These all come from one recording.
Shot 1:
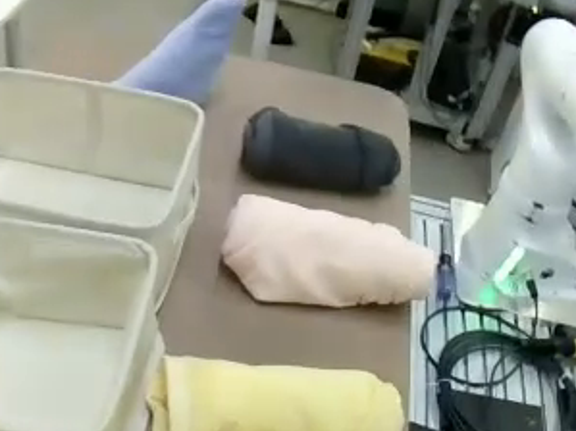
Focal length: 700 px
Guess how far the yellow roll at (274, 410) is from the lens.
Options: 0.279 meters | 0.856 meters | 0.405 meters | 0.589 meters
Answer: 0.589 meters
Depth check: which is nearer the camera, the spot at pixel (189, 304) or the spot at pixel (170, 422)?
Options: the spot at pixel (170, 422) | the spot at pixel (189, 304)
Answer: the spot at pixel (170, 422)
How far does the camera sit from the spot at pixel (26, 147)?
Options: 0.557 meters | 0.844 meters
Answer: 0.844 meters
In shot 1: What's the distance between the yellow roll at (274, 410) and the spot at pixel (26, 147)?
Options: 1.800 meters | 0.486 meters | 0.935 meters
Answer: 0.486 meters
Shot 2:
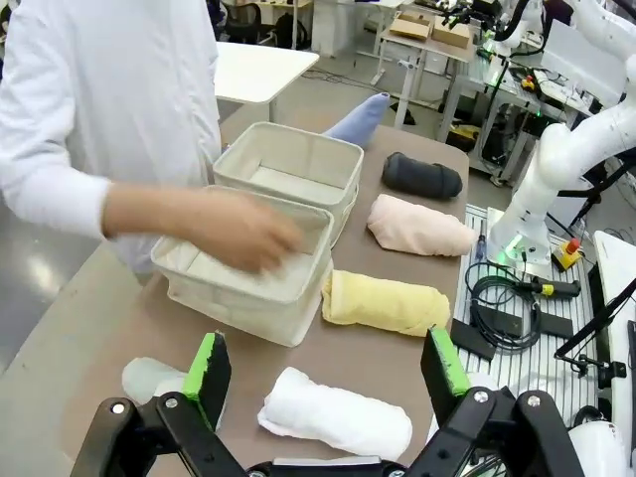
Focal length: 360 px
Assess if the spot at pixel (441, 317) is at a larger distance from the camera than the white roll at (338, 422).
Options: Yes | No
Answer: Yes
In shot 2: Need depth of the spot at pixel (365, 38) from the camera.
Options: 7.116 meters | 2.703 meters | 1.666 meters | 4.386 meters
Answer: 4.386 meters
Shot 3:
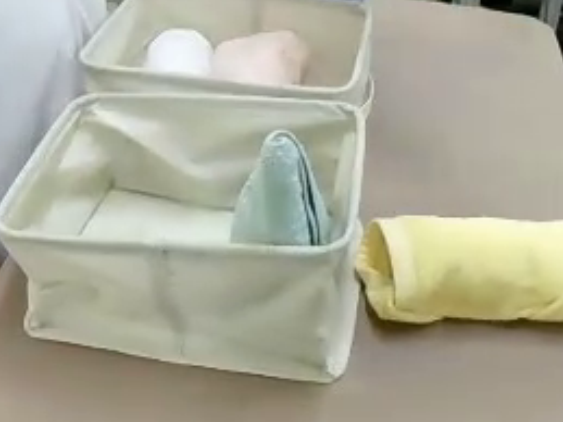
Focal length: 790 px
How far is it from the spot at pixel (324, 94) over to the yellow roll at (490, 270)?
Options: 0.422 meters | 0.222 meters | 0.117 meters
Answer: 0.222 meters
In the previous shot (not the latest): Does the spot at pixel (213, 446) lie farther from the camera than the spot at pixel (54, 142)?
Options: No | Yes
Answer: No
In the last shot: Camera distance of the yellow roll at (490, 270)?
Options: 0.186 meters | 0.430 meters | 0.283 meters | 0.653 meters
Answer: 0.653 meters
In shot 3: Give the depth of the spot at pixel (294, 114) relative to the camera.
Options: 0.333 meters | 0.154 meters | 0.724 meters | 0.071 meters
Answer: 0.724 meters
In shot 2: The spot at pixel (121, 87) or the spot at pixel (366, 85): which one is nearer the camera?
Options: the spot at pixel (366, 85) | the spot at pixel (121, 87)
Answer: the spot at pixel (121, 87)
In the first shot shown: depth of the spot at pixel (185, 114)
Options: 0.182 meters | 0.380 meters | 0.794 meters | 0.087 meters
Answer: 0.794 meters
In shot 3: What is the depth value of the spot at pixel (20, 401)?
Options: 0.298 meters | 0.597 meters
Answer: 0.597 meters
